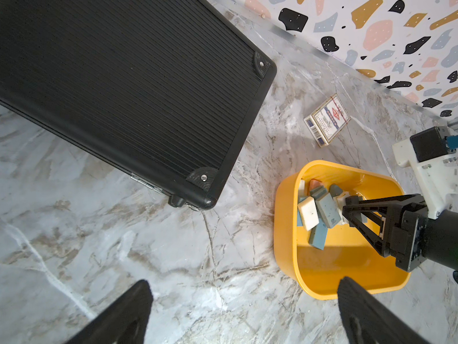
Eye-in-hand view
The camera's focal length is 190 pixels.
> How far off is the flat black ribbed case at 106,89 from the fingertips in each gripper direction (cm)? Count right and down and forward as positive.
-12.3, -7.7, 12.5
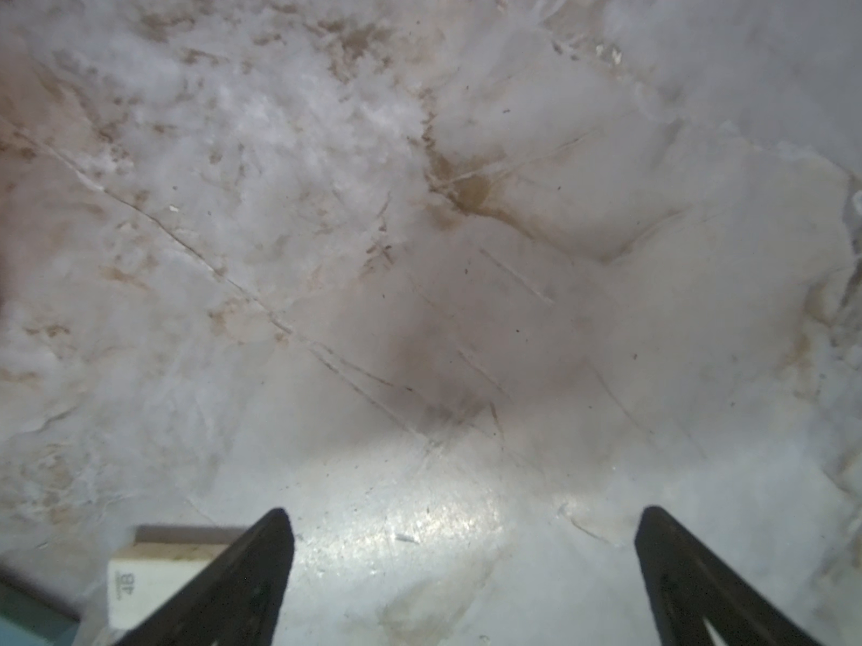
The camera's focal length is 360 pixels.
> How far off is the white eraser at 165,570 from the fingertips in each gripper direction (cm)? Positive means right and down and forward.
-10.4, 3.9, 1.2
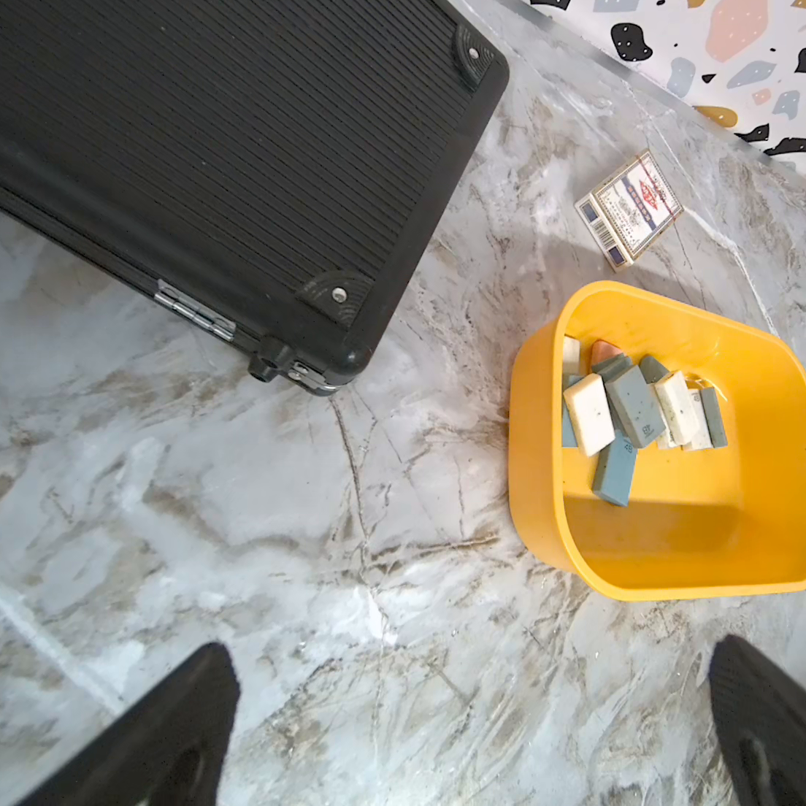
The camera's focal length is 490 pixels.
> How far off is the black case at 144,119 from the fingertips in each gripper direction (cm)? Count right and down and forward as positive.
-12.5, -8.8, 14.7
